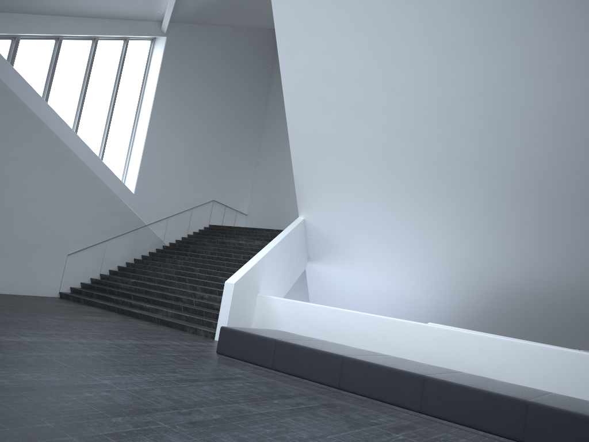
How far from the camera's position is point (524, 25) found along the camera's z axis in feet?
27.3

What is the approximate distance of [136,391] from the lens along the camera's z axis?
5398mm

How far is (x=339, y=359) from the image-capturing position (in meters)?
6.78

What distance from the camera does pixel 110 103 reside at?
1700cm

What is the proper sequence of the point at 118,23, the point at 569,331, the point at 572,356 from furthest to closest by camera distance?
the point at 118,23
the point at 569,331
the point at 572,356

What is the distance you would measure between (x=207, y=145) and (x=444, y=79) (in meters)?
13.5

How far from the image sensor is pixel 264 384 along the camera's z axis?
6.90 metres

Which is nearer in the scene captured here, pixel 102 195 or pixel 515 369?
pixel 515 369

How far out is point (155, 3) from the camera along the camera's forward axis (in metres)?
16.4

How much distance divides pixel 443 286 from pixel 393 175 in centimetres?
368

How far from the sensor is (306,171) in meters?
15.1

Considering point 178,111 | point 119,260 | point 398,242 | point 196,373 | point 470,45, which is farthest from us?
point 178,111

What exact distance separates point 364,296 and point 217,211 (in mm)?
8630

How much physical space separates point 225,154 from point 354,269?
9386 mm

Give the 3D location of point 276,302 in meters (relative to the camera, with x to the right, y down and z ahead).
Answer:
(-0.44, 1.98, 12.43)

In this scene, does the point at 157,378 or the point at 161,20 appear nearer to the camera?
the point at 157,378

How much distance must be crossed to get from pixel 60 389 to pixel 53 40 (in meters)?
12.8

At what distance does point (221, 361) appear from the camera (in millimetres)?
8052

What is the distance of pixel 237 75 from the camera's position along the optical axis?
76.8 ft

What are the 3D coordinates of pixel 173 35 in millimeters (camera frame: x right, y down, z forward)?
(-4468, -6825, 18825)

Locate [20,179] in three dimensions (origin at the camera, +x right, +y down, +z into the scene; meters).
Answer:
(-7.25, -1.09, 13.53)

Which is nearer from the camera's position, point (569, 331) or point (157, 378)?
point (157, 378)

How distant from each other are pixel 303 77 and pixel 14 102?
7456 mm
